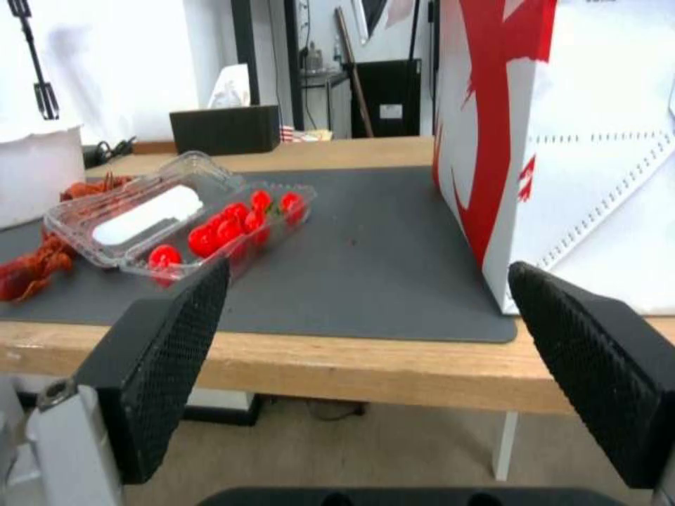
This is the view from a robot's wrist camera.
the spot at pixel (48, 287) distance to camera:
33 cm
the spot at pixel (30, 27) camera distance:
79 cm
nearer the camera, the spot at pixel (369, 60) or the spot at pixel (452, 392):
The spot at pixel (452, 392)
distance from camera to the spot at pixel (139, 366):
7 cm
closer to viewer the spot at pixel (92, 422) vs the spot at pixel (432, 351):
The spot at pixel (92, 422)
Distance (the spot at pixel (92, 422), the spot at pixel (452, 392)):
19 cm
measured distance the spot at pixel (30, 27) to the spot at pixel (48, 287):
75 cm
